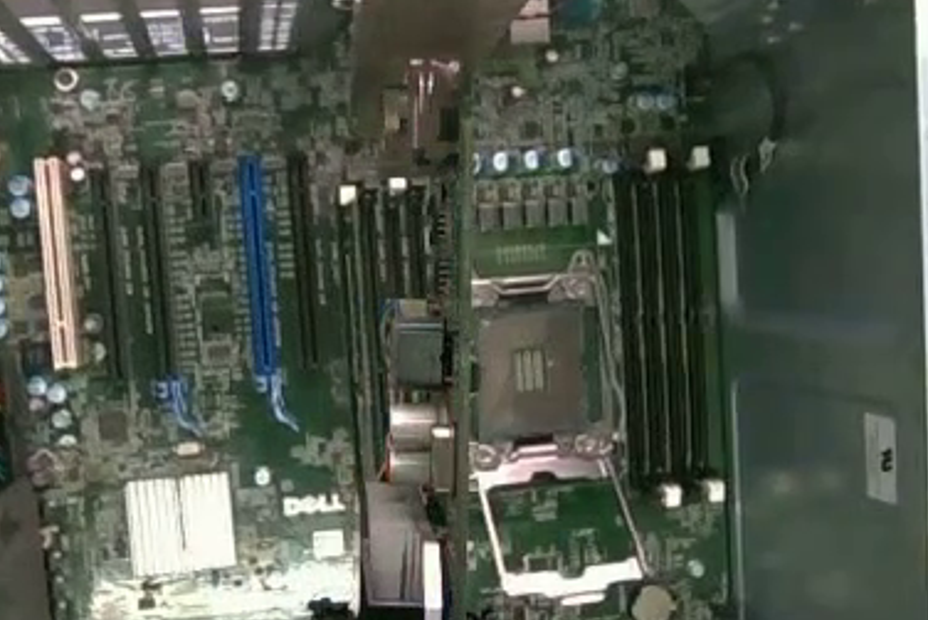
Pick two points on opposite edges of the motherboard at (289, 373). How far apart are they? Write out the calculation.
Actual size ≈ 31.0 cm
Edges: (10, 417), (715, 308)
Size in the image = √((715 − 10)² + (417 − 308)²) = 713 px
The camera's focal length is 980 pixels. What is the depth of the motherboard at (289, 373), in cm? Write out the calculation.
Distance from the camera = focal length × actual size / size in the image = 980 × 31.0 / 713 = 42.6 cm
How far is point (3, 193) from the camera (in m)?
0.399
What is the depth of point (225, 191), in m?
0.411
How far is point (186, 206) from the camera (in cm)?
41.0
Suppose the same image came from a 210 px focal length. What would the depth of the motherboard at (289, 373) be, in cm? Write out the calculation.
Distance from the camera = focal length × actual size / size in the image = 210 × 31.0 / 713 = 9.1 cm
